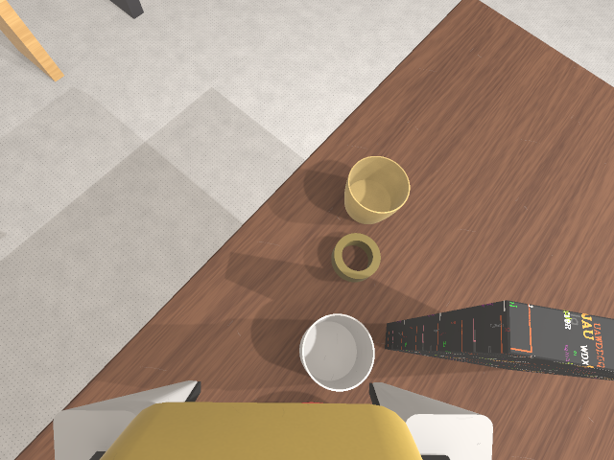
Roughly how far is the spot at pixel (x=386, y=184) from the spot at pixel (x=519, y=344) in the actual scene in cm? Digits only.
24.7
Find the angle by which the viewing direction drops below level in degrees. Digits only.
71
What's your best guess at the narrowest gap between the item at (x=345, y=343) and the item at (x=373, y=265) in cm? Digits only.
4.2
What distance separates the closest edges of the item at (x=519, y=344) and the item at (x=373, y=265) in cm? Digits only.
4.8
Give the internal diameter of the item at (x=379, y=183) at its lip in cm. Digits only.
6.0
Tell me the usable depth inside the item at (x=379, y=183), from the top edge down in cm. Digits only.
4.3
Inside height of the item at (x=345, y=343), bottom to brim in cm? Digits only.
5.3
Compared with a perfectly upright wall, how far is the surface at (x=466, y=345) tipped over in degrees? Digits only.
0
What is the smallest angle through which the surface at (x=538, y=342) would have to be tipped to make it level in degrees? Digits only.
0
